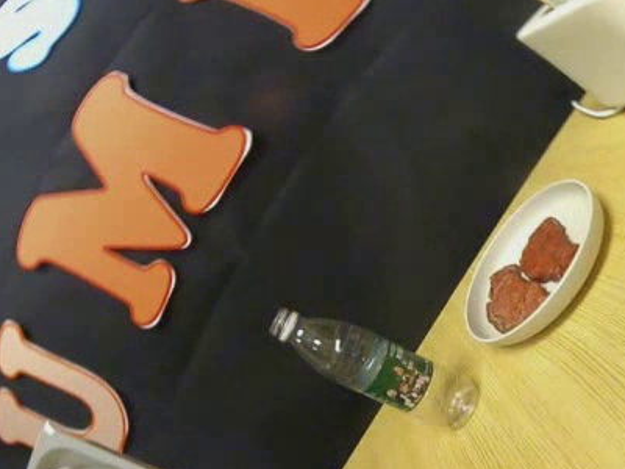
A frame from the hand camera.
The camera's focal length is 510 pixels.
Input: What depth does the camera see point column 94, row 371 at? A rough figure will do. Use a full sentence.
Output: The camera is separated from point column 94, row 371 by 79 centimetres.
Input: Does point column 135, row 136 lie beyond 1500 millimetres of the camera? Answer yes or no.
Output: No.
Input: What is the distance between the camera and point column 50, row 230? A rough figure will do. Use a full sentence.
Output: Along the camera's viewing axis, point column 50, row 230 is 76 centimetres out.
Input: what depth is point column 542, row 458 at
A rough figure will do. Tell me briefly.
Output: Point column 542, row 458 sits 31 centimetres from the camera.
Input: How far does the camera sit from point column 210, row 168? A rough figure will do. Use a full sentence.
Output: Relative to the camera, point column 210, row 168 sits at a depth of 73 centimetres.
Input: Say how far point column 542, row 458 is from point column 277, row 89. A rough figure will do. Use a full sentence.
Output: The actual distance between point column 542, row 458 and point column 277, row 89 is close to 64 centimetres.
